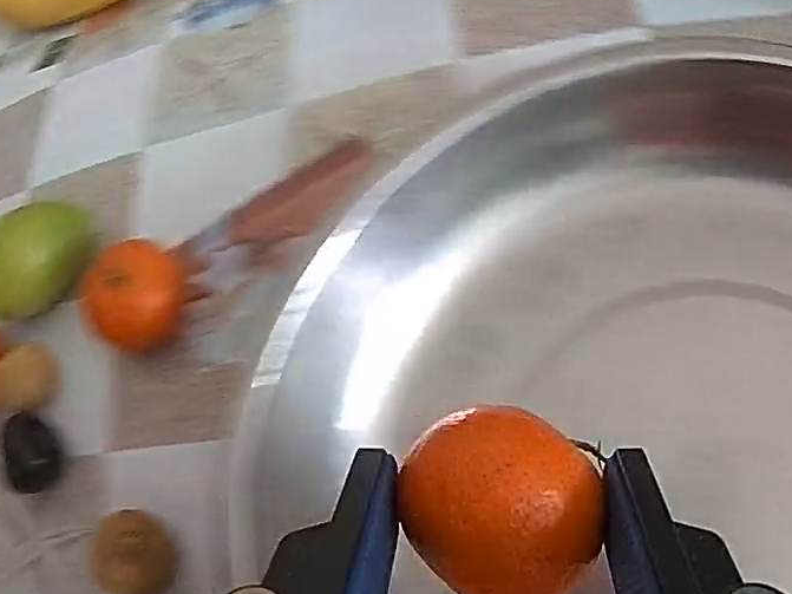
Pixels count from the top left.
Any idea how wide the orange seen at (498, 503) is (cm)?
3.4 centimetres

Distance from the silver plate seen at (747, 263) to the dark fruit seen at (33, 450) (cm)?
22.9 centimetres

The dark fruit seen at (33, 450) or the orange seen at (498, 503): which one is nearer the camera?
The orange

